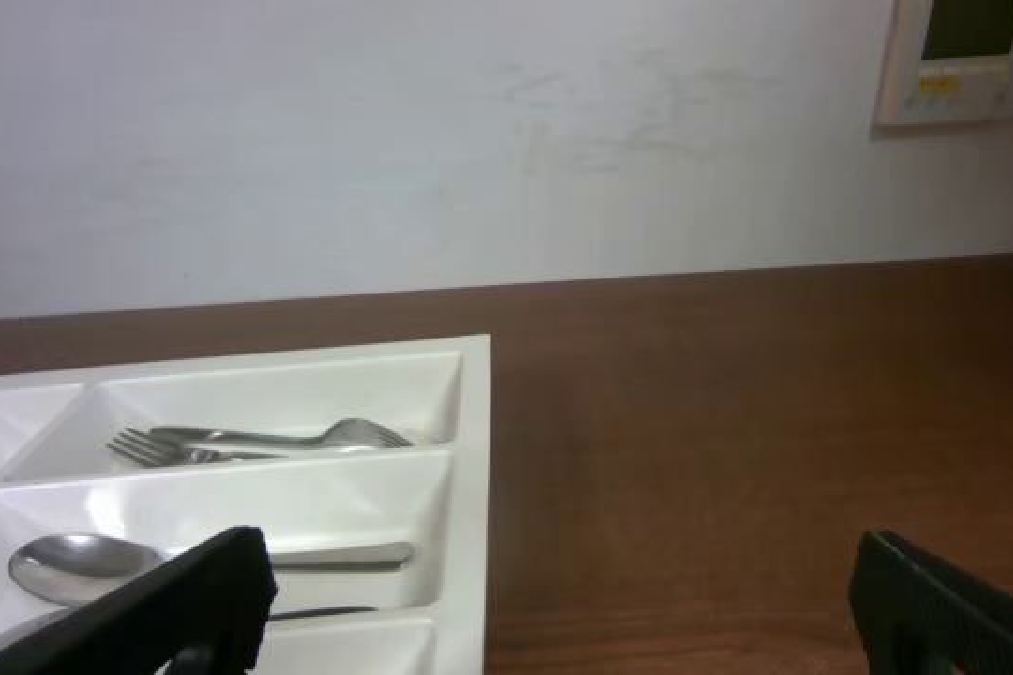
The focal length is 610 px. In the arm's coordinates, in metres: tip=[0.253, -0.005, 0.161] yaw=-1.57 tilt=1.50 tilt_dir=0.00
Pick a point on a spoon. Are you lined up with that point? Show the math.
Spoon: pixel (68, 569)
Spot straight below the gripper: below the image
Offset right in the image ≈ -0.248 m
Offset up in the image ≈ 0.138 m
Image right, in the arm's axes = (cos(yaw), sin(yaw)) = (cos(-1.57), sin(-1.57)) = (0.001, -1.000)
Image up, in the arm's axes = (-sin(yaw), cos(yaw)) = (1.000, 0.001)
Move = offset right × image right + offset up × image up = -0.248 × (0.001, -1.000) + 0.138 × (1.000, 0.001) = (0.138, 0.248) m
New position = tip + move = (0.253, -0.005) + (0.138, 0.248) = (0.391, 0.243) m
Length of the move = √(0.138² + 0.248²) = 0.284 m
Lined up (within 0.02 m)? 0.284 ≥ 0.02, so no
